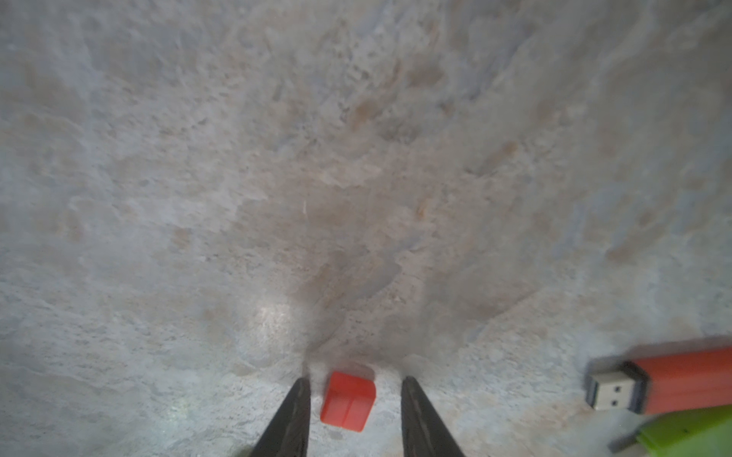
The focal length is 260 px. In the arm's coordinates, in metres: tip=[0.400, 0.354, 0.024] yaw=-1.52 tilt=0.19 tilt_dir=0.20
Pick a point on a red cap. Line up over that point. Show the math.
Red cap: pixel (348, 400)
Where the gripper would land: (357, 388)
Error right in the picture ≈ -0.003 m
Error up in the picture ≈ 0.000 m
Picture right, in the arm's axes = (cos(yaw), sin(yaw)) = (cos(-1.52), sin(-1.52)) = (0.051, -0.999)
Picture up, in the arm's axes = (-sin(yaw), cos(yaw)) = (0.999, 0.051)
Move = error right * picture right + error up * picture up = -0.003 * (0.051, -0.999) + 0.000 * (0.999, 0.051) = (0.000, 0.003) m
New position = tip + move = (0.400, 0.354) + (0.000, 0.003) = (0.400, 0.357) m
Distance to move = sqrt(0.000^2 + 0.003^2) = 0.003 m
Lined up to begin with (within 0.02 m)? 0.003 < 0.02, so yes
